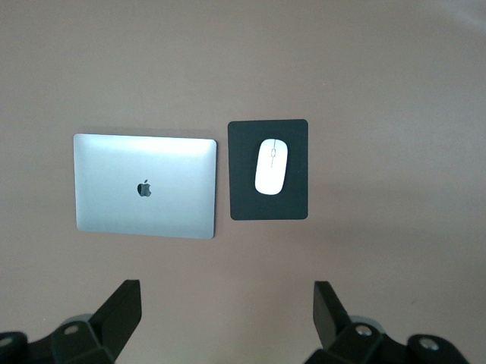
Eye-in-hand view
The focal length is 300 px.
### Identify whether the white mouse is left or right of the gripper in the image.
Right

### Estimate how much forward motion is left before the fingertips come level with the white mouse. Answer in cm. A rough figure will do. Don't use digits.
Forty-three centimetres

